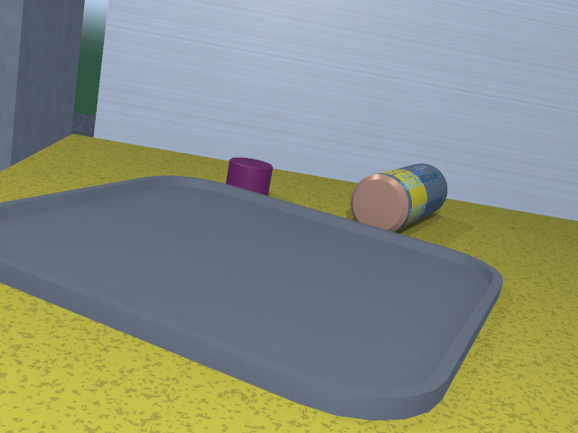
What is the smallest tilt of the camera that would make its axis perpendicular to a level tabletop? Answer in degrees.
75 deg.

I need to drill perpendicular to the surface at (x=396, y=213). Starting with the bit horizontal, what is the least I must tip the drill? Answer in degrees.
1 deg.

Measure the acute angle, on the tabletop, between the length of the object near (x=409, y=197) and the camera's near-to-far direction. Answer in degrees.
26 deg.

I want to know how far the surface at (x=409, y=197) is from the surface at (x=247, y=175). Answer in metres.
0.150 m.

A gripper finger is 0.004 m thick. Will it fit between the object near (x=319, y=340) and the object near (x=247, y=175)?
Yes.

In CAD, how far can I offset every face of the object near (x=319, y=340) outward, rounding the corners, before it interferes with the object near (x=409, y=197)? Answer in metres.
0.011 m.

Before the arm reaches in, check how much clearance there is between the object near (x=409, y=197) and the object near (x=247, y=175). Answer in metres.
0.086 m.

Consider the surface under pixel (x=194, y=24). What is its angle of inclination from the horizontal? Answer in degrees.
90 deg.

